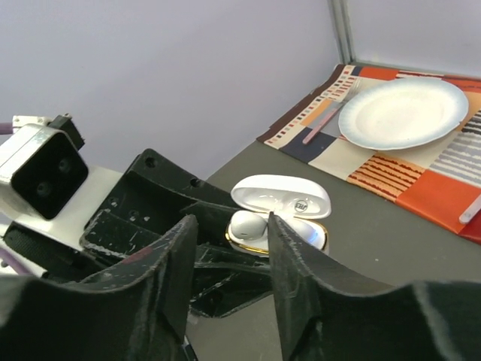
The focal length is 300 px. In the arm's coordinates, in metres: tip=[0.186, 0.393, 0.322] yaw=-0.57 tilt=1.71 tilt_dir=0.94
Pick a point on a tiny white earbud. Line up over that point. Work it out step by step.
Tiny white earbud: pixel (248, 225)
Going straight down, the gripper lands at: (239, 233)
Gap right in the picture ≈ 0.005 m
Gap up in the picture ≈ 0.003 m
Picture right, in the arm's axes = (cos(yaw), sin(yaw)) = (cos(-0.57), sin(-0.57)) = (0.842, -0.540)
Picture up, in the arm's axes = (-sin(yaw), cos(yaw)) = (0.540, 0.842)
Move = gap right · picture right + gap up · picture up = 0.005 · (0.842, -0.540) + 0.003 · (0.540, 0.842) = (0.006, 0.000) m
Target = tip + move = (0.186, 0.393) + (0.006, 0.000) = (0.192, 0.393) m
Length of the move = √(0.006² + 0.000²) = 0.006 m
Lined up before moving (within 0.02 m)? 0.006 < 0.02, so yes
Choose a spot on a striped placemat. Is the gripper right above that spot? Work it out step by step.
Striped placemat: pixel (433, 178)
Going straight down, the gripper lands at: (239, 233)
Gap right in the picture ≈ 0.214 m
Gap up in the picture ≈ 0.249 m
Picture right, in the arm's axes = (cos(yaw), sin(yaw)) = (cos(-0.57), sin(-0.57)) = (0.842, -0.540)
Picture up, in the arm's axes = (-sin(yaw), cos(yaw)) = (0.540, 0.842)
Move = gap right · picture right + gap up · picture up = 0.214 · (0.842, -0.540) + 0.249 · (0.540, 0.842) = (0.315, 0.094) m
Target = tip + move = (0.186, 0.393) + (0.315, 0.094) = (0.501, 0.487) m
Length of the move = √(0.315² + 0.094²) = 0.329 m
Lined up (within 0.02 m)? 0.329 ≥ 0.02, so no
